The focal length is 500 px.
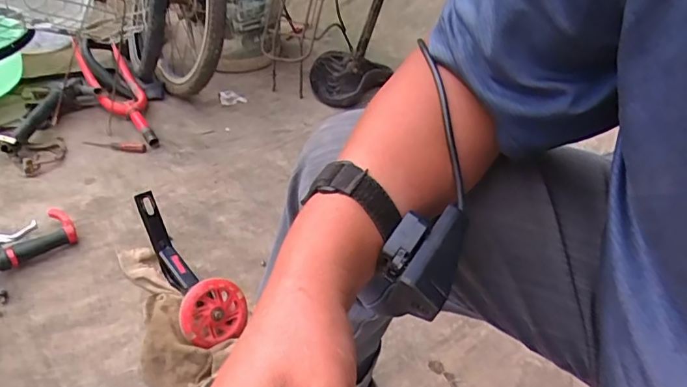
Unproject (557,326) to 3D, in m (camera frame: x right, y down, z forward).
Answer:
(0.175, 0.108, 0.410)

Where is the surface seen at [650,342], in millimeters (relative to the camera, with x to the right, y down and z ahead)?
(159, 77, 260)

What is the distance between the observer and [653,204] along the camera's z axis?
23.0 cm

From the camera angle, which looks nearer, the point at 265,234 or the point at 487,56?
the point at 487,56

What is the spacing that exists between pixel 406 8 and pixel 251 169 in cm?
73.4

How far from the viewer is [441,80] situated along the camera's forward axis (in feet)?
1.12

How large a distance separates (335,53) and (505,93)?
1.10 m

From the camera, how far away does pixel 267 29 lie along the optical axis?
118.7 cm

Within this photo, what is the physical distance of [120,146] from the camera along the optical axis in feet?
3.79

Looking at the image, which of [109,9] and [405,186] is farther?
[109,9]

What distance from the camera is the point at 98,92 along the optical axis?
4.037 feet

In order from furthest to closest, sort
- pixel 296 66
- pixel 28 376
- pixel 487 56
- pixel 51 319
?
pixel 296 66 > pixel 51 319 > pixel 28 376 > pixel 487 56

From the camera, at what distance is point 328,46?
128.8cm

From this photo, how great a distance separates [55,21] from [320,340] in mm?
1210

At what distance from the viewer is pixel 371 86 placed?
129.0cm

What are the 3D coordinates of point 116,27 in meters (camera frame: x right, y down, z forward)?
(-0.549, -0.399, 1.210)

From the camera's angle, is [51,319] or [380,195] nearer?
[380,195]

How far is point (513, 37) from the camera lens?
28.4 cm

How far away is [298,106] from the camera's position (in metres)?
1.28

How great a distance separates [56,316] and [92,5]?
26.05 inches

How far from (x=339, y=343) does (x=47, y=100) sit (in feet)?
4.01

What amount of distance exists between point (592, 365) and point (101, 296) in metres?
0.77

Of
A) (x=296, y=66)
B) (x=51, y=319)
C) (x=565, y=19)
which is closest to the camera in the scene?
(x=565, y=19)
